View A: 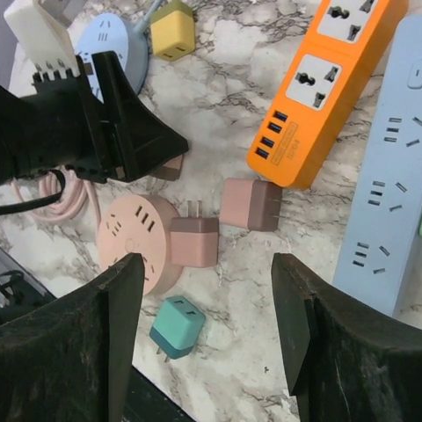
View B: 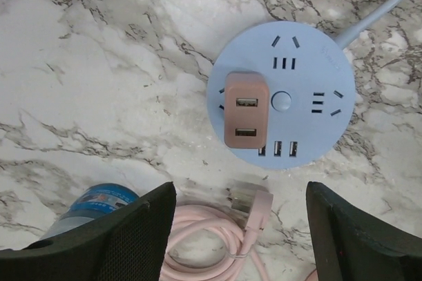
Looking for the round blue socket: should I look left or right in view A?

left

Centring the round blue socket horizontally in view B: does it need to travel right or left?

left

